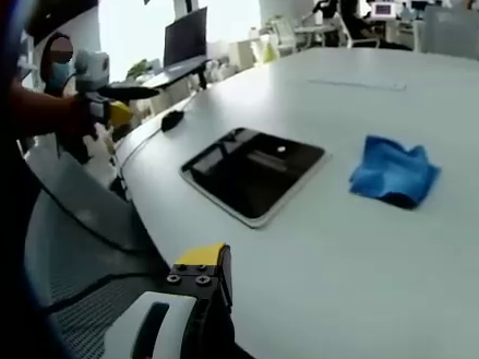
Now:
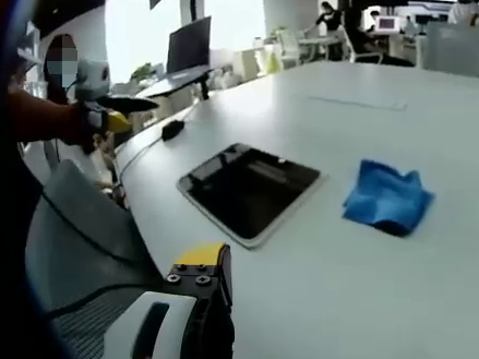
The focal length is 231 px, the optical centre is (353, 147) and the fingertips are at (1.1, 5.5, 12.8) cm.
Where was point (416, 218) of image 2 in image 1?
[423, 191]
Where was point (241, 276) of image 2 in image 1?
[247, 258]
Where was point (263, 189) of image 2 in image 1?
[263, 178]
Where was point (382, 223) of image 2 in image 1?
[390, 195]
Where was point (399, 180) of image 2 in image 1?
[405, 155]
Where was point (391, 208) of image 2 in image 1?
[398, 181]
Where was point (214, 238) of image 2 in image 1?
[217, 228]
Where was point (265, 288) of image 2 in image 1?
[272, 268]
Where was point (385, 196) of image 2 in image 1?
[392, 170]
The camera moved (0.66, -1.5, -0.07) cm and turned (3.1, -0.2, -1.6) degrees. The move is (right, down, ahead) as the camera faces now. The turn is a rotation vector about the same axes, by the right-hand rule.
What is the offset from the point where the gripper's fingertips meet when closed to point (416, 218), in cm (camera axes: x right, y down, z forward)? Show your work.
In image 1: (423, 191)
Lens distortion: too large to triangulate
Estimated depth ~ 25.1 cm
Right of the camera ~ 7.2 cm
Down from the camera ~ 8.2 cm
From the fingertips = (right, down, depth) - fingertips = (7.2, 8.2, 25.1) - (1.1, 5.5, 12.8) = (6.1, 2.7, 12.3) cm
If I closed now, would that point be between the fingertips? no
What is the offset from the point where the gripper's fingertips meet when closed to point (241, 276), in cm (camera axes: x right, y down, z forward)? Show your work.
In image 1: (247, 258)
Lens distortion: too large to triangulate
Estimated depth ~ 19.4 cm
Right of the camera ~ -11.7 cm
Down from the camera ~ 13.5 cm
From the fingertips = (right, down, depth) - fingertips = (-11.7, 13.5, 19.4) - (1.1, 5.5, 12.8) = (-12.8, 8.0, 6.6) cm
If I closed now, would that point be between the fingertips? no
